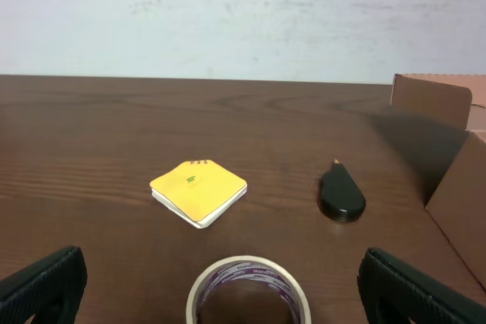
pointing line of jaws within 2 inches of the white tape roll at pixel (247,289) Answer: No.
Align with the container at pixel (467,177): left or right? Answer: Right.
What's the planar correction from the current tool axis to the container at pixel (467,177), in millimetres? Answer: Right 229 millimetres / down 65 millimetres.
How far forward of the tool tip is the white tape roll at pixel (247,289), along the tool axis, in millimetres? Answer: 109 millimetres.
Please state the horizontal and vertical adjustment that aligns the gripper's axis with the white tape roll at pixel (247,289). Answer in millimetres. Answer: Right 24 millimetres / down 140 millimetres.
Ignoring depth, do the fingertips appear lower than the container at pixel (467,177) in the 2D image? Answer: Yes.
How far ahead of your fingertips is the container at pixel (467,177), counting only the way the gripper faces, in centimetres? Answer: 16.8 centimetres.
